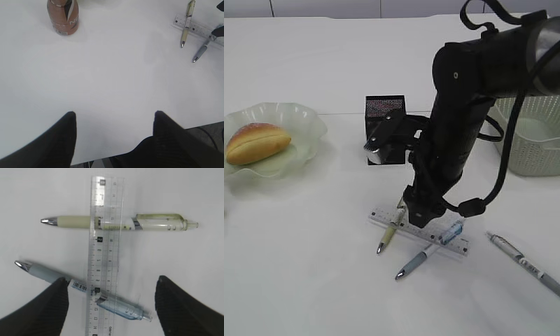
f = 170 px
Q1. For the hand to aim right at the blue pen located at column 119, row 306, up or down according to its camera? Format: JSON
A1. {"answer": "down"}

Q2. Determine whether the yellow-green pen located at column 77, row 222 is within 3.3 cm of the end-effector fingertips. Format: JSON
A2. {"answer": false}

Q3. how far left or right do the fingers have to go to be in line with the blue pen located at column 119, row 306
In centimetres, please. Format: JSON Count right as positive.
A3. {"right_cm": 0.9}

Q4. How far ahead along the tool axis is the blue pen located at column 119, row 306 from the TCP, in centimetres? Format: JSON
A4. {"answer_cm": 3.5}

